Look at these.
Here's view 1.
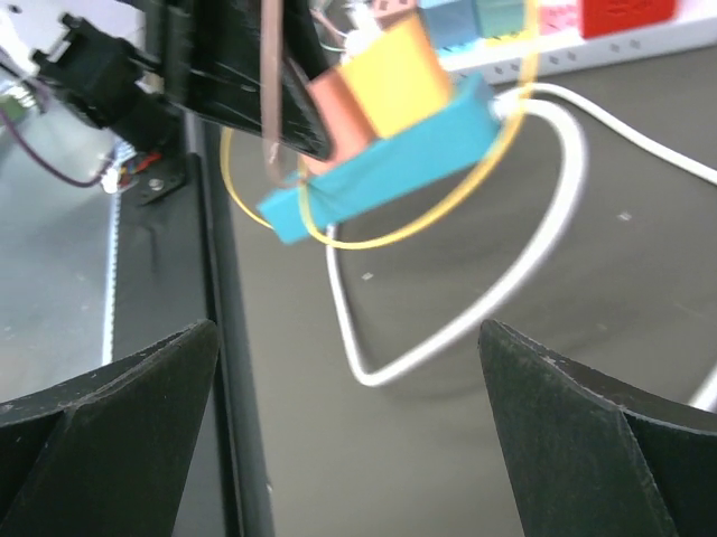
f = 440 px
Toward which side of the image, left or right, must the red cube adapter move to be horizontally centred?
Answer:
Left
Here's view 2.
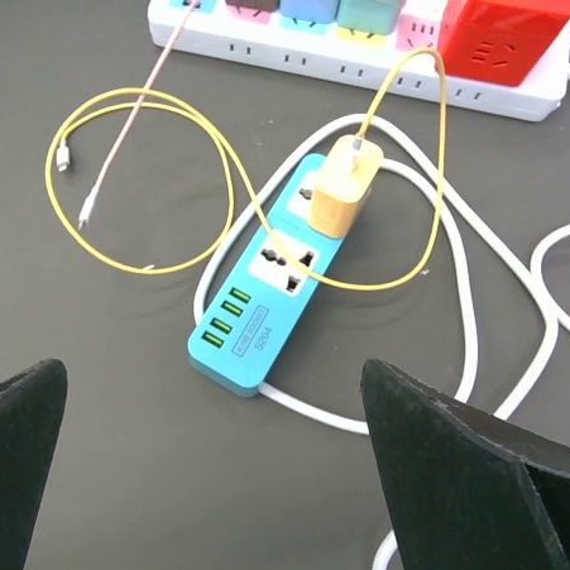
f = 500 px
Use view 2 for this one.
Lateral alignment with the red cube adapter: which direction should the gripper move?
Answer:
Right
